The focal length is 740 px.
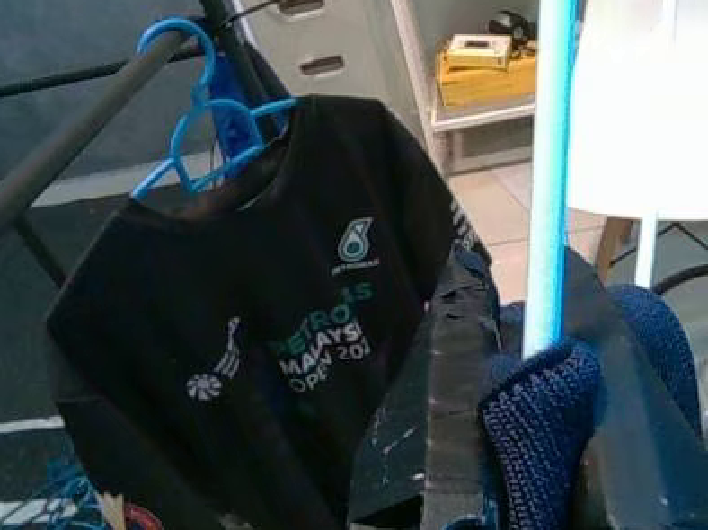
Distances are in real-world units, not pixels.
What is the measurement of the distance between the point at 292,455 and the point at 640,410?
672 mm

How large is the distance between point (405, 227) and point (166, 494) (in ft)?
1.041

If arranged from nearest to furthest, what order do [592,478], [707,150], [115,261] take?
[592,478], [115,261], [707,150]

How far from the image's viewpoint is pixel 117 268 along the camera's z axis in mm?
602

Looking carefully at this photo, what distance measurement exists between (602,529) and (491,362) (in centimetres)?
1.8

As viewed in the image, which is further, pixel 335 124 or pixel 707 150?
pixel 707 150

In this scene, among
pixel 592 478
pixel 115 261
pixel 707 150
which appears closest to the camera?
pixel 592 478

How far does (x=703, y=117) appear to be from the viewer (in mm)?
1000

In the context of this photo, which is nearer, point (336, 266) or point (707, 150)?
point (336, 266)

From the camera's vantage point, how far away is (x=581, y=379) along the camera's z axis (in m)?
0.063

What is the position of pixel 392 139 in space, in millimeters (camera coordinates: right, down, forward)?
(36, -119, 677)

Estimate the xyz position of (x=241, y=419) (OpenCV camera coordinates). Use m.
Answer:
(-0.101, 0.139, 0.681)

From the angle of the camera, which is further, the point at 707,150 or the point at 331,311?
the point at 707,150

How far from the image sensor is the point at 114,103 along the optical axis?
50.9 centimetres

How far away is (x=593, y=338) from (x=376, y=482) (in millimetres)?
25

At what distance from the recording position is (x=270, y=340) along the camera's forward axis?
680mm

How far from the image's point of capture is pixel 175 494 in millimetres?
633

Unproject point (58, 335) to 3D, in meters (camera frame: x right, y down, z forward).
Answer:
(-0.231, 0.054, 0.598)

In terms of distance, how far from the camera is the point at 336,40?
148.9 centimetres

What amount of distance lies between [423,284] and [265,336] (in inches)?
6.67

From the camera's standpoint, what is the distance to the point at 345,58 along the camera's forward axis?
1.513 meters

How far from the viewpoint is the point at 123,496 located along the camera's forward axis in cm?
63.1

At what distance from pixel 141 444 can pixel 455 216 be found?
0.359 metres
